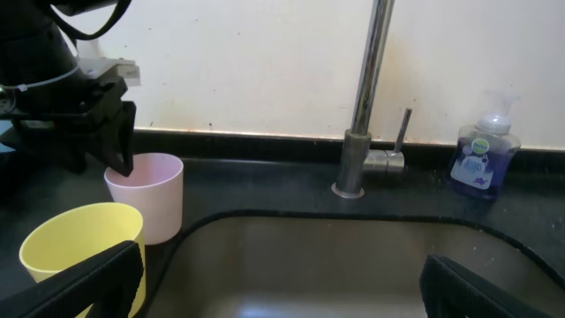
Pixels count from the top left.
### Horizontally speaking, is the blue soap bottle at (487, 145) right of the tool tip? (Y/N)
Y

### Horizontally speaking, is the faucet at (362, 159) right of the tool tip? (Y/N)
Y

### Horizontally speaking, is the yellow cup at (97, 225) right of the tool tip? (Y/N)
N

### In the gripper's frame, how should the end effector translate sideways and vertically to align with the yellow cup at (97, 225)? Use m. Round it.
The alignment correction needed for the yellow cup at (97, 225) in the gripper frame is 0.16 m to the left and 0.09 m down.

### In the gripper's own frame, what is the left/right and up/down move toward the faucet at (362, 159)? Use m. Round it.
The alignment correction needed for the faucet at (362, 159) in the gripper frame is 0.11 m to the right and 0.11 m down.

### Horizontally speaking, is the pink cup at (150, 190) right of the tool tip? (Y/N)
N

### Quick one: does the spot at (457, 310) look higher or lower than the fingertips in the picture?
The spot at (457, 310) is lower in the picture.

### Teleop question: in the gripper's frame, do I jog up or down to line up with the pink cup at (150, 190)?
To aim directly at the pink cup at (150, 190), the end effector must shift, in its own frame, down.

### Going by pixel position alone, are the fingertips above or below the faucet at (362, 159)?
The fingertips appear below the faucet at (362, 159) in the frame.

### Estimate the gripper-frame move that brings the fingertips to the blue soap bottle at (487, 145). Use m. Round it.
Shift 0.30 m to the right, 0.10 m down and 0.32 m forward.

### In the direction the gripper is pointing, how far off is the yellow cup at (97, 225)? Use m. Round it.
About 0.12 m, forward only.

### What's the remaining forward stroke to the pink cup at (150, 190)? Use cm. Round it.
Close to 17 cm.

